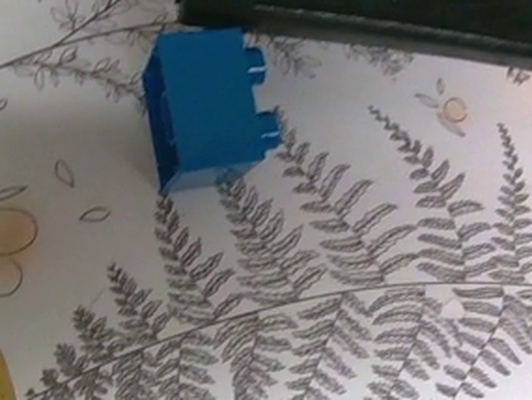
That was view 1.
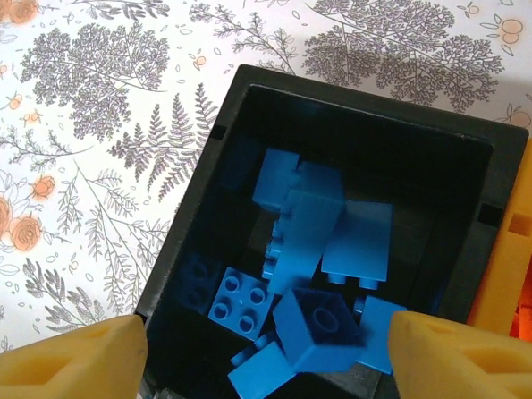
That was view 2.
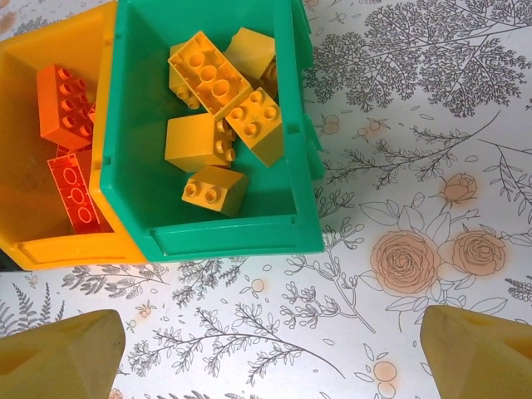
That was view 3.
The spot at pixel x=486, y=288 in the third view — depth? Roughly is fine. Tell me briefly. Estimated at 18 centimetres.
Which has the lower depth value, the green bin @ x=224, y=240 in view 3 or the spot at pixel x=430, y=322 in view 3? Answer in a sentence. It looks like the spot at pixel x=430, y=322 in view 3 is nearer.
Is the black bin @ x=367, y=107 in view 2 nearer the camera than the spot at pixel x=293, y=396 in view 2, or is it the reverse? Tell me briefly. The black bin @ x=367, y=107 in view 2, it seems.
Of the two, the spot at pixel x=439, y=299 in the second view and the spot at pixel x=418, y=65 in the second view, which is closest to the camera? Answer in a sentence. The closer one is the spot at pixel x=439, y=299 in the second view.
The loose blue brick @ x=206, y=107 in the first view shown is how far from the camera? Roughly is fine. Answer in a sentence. It's 16 centimetres away.
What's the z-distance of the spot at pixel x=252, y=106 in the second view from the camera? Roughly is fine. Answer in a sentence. The camera is 17 centimetres from the spot at pixel x=252, y=106 in the second view.
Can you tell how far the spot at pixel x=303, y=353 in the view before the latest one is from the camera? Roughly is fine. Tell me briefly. Looks like 15 centimetres.
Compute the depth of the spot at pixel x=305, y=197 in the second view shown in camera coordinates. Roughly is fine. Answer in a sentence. I'd say 16 centimetres.
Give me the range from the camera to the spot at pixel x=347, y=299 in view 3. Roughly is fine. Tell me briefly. Around 21 centimetres.
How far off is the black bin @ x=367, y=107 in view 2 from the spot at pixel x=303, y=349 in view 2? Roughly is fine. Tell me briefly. Straight line: 11 centimetres.
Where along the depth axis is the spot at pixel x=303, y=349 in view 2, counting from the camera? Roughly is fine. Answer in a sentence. I'd estimate 15 centimetres.
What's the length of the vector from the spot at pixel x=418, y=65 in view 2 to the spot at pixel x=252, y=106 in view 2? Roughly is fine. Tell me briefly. About 12 centimetres apart.
